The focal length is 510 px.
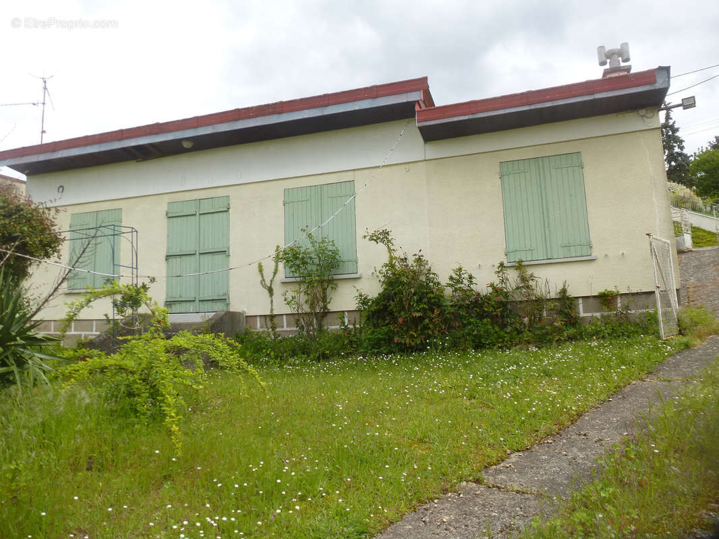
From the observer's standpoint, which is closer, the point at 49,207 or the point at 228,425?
the point at 228,425

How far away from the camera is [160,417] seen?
169 inches

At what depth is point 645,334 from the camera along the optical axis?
24.1ft

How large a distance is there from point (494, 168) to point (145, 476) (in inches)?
278

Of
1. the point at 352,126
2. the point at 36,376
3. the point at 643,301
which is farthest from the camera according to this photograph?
the point at 352,126

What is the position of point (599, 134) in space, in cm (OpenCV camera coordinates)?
(382, -215, 809)

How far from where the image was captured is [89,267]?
1049cm

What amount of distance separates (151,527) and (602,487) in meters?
2.60

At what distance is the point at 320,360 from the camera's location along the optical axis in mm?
8344

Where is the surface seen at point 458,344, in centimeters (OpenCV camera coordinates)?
(154, 117, 794)

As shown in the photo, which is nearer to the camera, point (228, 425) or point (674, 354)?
point (228, 425)

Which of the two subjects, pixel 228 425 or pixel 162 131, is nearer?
pixel 228 425

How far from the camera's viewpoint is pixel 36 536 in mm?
2771

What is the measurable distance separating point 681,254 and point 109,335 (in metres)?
16.3

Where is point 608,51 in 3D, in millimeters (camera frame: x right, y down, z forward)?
(4364, -3821, 8906)

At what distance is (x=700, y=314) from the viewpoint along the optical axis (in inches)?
310

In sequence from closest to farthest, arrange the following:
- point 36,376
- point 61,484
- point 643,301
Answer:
point 61,484, point 36,376, point 643,301

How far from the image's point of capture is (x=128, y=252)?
10.3 meters

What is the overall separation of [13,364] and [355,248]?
550 centimetres

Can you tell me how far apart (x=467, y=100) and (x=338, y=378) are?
15.8ft

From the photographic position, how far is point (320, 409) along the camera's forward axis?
4.92 metres

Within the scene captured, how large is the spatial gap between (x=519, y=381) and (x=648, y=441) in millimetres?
2208

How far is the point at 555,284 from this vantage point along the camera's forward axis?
8102mm
